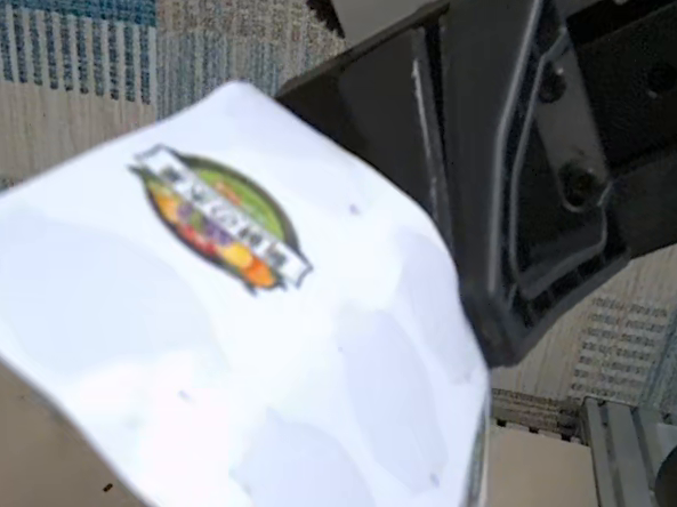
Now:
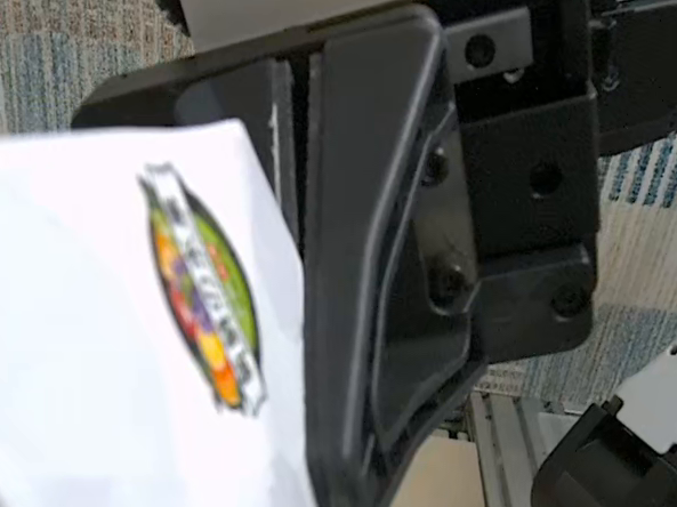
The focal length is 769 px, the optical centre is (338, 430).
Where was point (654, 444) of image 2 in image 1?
out of view
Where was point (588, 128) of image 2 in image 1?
moved
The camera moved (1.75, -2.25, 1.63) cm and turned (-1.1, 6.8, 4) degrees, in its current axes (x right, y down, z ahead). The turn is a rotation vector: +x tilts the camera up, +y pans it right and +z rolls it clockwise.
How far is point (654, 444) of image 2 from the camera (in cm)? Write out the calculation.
Same point in image 1: out of view, so can't triangulate
Depth by eye ≈ 37.1 cm
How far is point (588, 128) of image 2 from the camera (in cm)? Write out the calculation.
Same point in image 1: it moved, so can't triangulate
Depth by eye ≈ 15.5 cm
